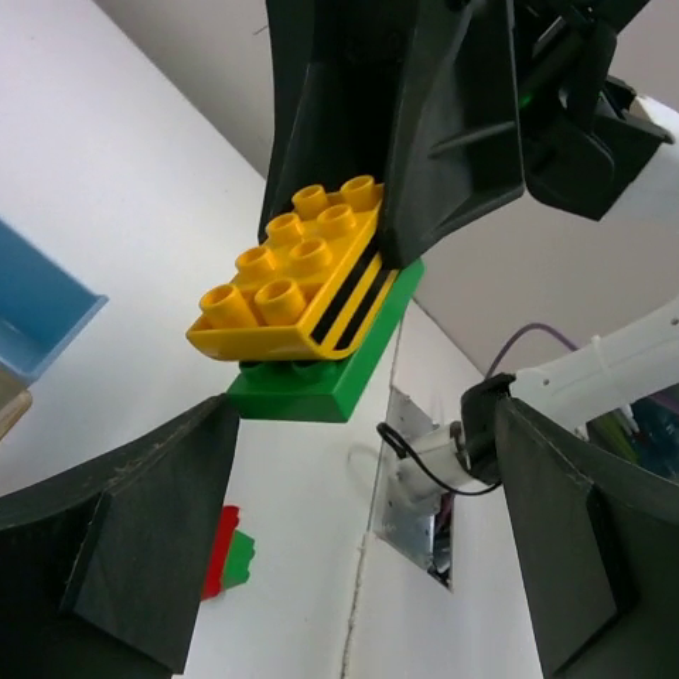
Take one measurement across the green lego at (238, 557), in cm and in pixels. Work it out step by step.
Physical span ≈ 3.3 cm
Endpoints: (233, 585), (244, 534)
Span in pixels = √((244 - 233)² + (585 - 534)²) = 52 px
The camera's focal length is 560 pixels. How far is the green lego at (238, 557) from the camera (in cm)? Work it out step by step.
Distance = focal length · physical span / span in pixels = 560 · 3.3 / 52 = 35.5 cm
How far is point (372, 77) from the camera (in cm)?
19.9
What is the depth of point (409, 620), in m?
0.51
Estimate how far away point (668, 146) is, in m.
0.29
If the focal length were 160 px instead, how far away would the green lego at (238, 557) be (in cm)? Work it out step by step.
Distance = focal length · physical span / span in pixels = 160 · 3.3 / 52 = 10.2 cm
